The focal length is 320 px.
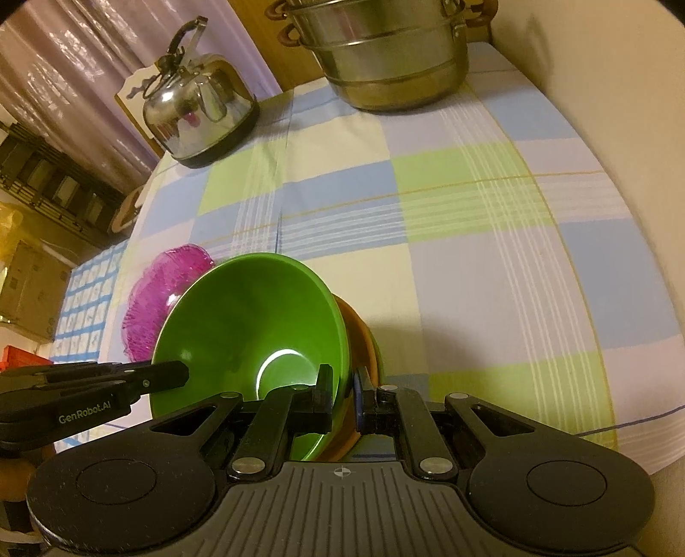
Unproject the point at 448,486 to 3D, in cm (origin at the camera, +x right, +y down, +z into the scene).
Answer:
(2.0, 3.6, 4.9)

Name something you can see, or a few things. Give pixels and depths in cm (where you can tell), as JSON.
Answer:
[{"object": "green bowl", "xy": [248, 330], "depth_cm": 21.0}, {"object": "orange bowl", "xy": [360, 343]}, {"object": "pink bowls", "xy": [159, 309], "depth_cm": 41.6}]

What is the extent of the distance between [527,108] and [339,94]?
12.35 inches

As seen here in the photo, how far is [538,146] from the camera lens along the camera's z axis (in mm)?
337

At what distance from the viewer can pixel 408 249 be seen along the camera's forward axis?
341 mm

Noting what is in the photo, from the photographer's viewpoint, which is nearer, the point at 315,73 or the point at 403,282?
the point at 403,282

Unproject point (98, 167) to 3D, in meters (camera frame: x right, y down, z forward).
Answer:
(-1.677, -0.882, 1.619)

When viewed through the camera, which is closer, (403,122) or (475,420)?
(475,420)

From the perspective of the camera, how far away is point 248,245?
1.425ft

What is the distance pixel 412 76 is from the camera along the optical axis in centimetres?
37.3

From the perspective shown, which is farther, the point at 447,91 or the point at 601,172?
the point at 447,91

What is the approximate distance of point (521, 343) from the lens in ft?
0.838

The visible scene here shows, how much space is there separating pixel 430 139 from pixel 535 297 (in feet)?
0.884

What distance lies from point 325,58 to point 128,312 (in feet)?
1.585

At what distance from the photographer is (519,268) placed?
0.938ft

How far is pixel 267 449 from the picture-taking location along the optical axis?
0.062m

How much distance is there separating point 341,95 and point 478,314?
1.392 ft

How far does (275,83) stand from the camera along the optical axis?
24.12 inches
